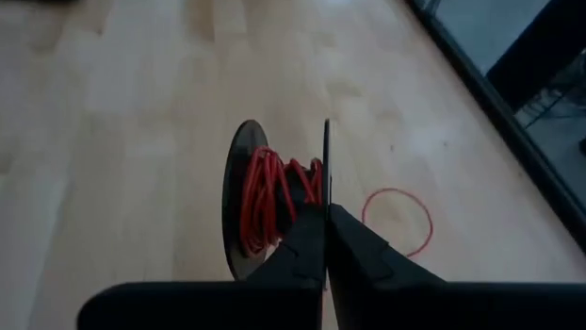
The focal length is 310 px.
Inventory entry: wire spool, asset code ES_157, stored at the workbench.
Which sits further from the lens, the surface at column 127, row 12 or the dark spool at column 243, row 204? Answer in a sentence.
In this photo, of the dark spool at column 243, row 204 and the surface at column 127, row 12, the more distant one is the surface at column 127, row 12.
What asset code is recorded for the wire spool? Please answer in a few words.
ES_157
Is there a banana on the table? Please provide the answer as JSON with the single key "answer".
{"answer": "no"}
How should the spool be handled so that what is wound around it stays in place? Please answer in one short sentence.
Grip the spool by its flanges and keep the loose end from unwinding further.
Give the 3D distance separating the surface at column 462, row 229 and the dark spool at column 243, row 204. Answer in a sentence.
A straight line from the surface at column 462, row 229 to the dark spool at column 243, row 204 would be 256 mm long.
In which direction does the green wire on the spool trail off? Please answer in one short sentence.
The wire on the spool is red rather than green, and a loop of it lies on the table to the right.
